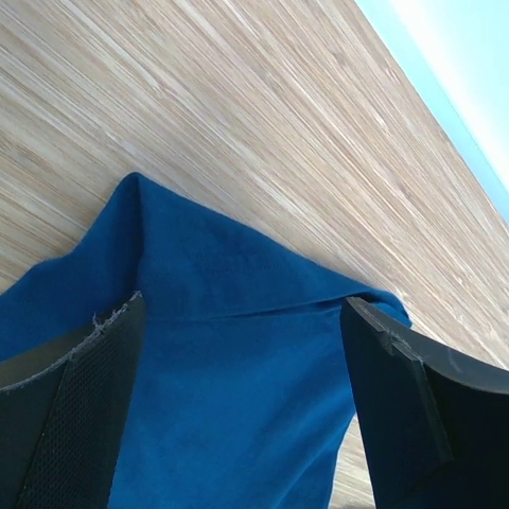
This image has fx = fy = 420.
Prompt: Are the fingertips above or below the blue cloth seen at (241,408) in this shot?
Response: above

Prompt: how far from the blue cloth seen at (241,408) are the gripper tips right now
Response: approx. 0.063 metres

